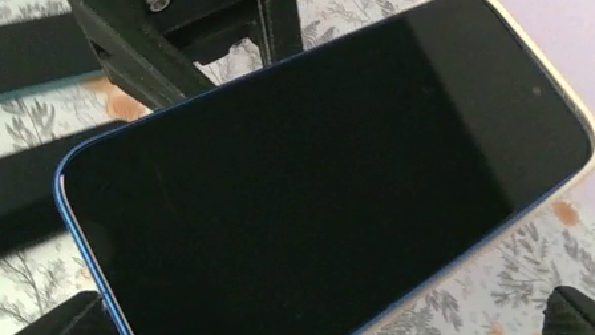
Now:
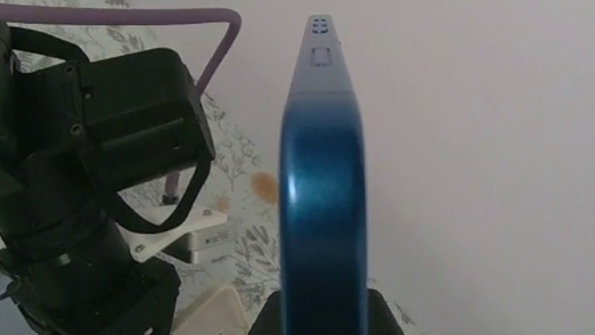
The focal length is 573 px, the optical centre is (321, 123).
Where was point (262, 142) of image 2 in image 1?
hidden
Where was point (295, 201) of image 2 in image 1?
moved
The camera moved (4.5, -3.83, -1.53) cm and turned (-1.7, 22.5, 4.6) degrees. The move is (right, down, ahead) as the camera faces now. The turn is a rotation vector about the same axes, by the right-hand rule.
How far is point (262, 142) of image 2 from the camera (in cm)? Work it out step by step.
Same point in image 1: hidden, so can't triangulate
Depth: about 67.2 cm
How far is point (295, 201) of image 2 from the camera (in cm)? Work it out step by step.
Same point in image 1: it moved, so can't triangulate
Depth: about 6.2 cm
